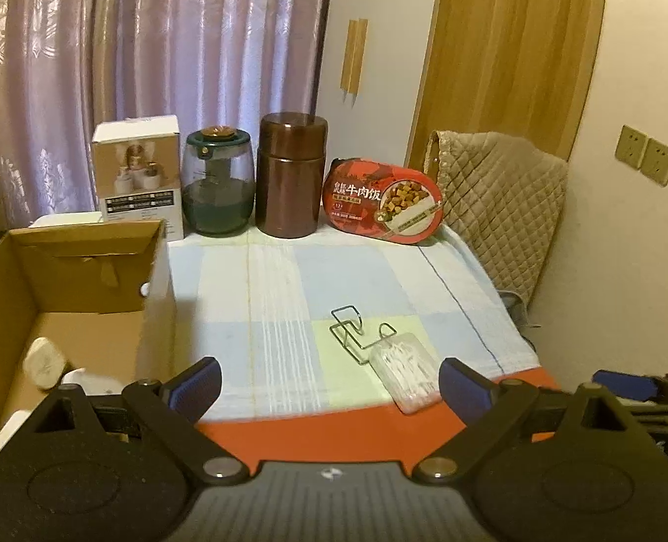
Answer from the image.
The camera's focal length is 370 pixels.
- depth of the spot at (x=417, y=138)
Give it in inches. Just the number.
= 27.4
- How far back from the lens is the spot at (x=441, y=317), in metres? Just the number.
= 0.501
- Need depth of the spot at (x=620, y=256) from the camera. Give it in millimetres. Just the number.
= 709
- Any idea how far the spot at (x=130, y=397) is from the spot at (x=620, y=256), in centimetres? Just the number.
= 98.8
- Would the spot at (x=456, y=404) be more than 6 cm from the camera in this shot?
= Yep
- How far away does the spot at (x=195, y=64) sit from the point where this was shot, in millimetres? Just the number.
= 1157
